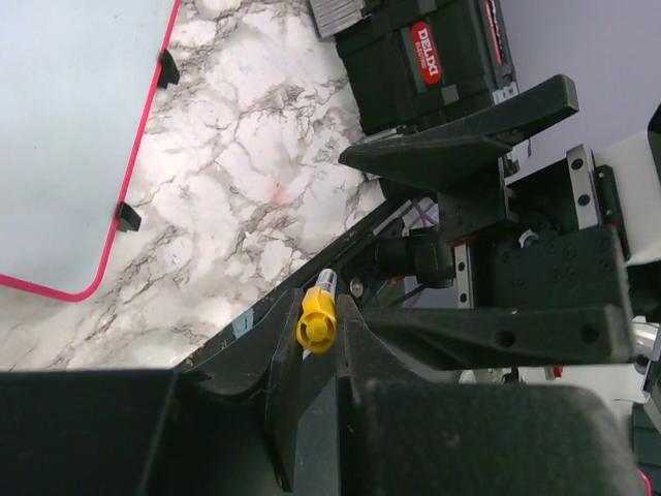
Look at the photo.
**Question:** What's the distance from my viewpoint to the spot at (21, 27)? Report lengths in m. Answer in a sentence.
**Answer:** It's about 0.235 metres away.

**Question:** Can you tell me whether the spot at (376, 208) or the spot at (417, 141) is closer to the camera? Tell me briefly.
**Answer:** the spot at (417, 141)

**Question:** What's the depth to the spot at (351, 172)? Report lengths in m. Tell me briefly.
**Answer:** Approximately 0.630 metres.

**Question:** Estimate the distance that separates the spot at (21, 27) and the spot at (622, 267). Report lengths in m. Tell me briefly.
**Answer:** Close to 0.342 metres.

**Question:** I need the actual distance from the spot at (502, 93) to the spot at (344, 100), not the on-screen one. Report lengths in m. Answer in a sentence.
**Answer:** They're about 0.232 metres apart.

